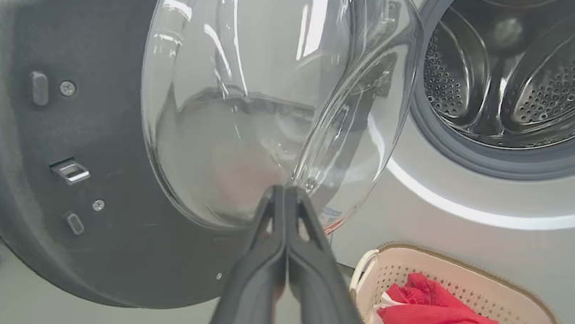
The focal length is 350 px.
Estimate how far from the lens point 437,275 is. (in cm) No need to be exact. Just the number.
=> 59
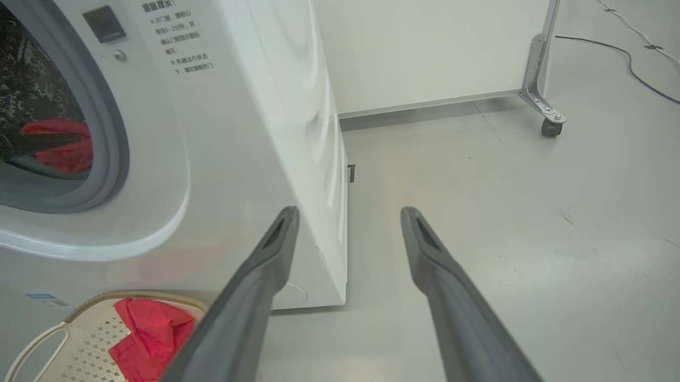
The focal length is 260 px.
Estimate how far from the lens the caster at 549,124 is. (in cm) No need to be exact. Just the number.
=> 65
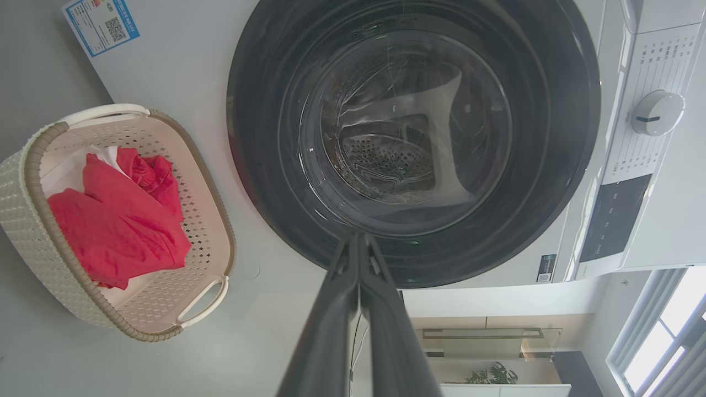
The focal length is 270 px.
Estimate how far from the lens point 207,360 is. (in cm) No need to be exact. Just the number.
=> 61
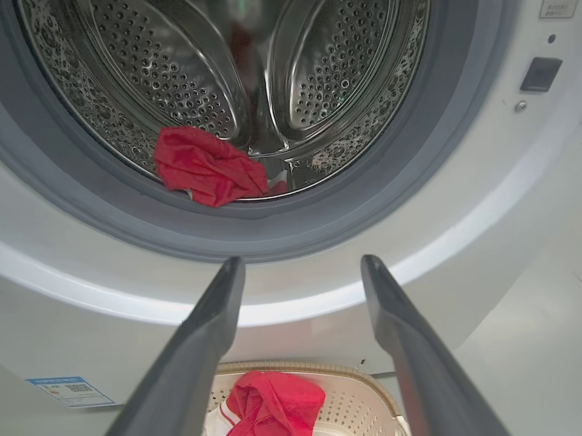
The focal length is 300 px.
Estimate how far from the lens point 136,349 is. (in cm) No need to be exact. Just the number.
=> 29
